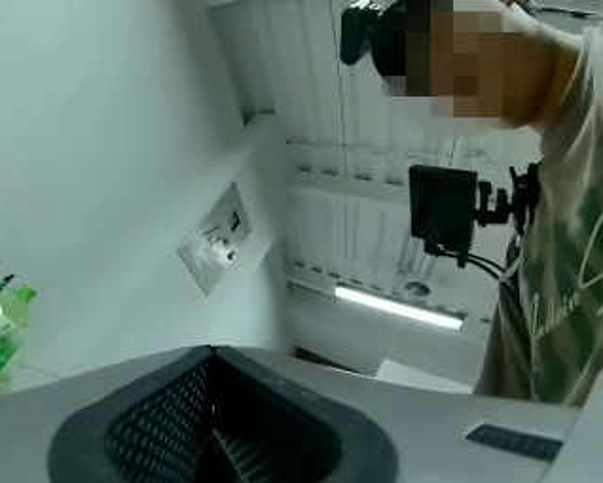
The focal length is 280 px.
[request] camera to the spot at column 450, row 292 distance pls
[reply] It's roughly 294.5 centimeters from the lens.
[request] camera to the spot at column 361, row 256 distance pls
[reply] It's roughly 307.0 centimeters from the lens.
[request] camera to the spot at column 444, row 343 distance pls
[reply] It's roughly 338.6 centimeters from the lens.
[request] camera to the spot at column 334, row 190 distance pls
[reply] It's roughly 235.2 centimeters from the lens.
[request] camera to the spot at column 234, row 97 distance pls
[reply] It's roughly 180.7 centimeters from the lens.
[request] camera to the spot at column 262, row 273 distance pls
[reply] It's roughly 296.7 centimeters from the lens.
